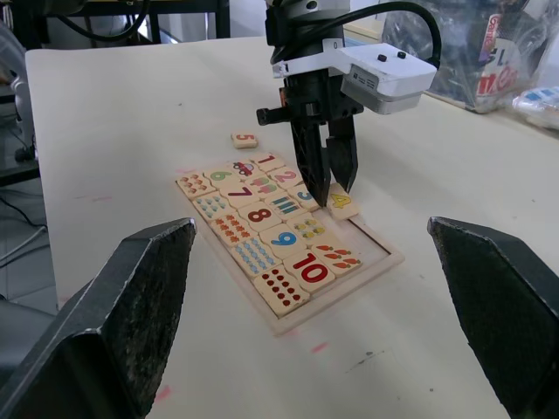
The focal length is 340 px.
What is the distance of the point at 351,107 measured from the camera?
26.7 cm

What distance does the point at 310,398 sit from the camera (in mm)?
190

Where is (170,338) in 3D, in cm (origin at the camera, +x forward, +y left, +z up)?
(8.1, 2.6, -3.1)

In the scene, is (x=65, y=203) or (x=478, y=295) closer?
(x=478, y=295)

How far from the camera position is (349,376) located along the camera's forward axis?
0.658ft

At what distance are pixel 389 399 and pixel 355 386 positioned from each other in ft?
0.066

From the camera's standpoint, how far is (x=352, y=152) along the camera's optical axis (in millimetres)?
312

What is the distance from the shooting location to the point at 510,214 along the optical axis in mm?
332

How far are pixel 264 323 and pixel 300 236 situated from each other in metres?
0.086

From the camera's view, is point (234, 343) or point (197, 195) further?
point (197, 195)

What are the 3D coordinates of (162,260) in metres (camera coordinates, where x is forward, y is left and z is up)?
(0.078, 0.027, -0.012)

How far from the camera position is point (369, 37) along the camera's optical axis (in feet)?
2.325

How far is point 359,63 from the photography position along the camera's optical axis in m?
0.203

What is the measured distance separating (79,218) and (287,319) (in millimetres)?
202

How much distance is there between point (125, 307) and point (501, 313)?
7.4 centimetres

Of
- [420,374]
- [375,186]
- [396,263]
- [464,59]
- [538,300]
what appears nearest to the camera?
[538,300]

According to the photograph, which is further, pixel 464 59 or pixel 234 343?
pixel 464 59

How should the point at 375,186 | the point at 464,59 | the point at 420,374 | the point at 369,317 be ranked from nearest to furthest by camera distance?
the point at 420,374 < the point at 369,317 < the point at 375,186 < the point at 464,59

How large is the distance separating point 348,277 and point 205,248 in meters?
0.114

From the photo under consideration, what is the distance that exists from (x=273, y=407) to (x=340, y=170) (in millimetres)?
215

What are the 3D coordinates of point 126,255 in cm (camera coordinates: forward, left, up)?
(7.0, 3.2, -1.0)

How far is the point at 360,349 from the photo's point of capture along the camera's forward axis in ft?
0.702

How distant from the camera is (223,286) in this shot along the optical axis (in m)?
0.245
